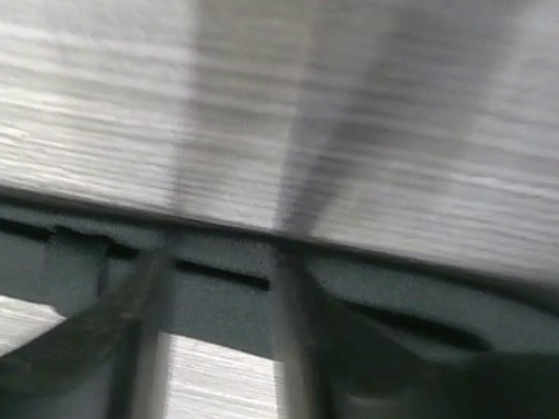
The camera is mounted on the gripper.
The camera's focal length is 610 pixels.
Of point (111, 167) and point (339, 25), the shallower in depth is point (339, 25).
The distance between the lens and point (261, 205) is 14.3 cm.
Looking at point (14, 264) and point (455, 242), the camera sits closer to point (455, 242).
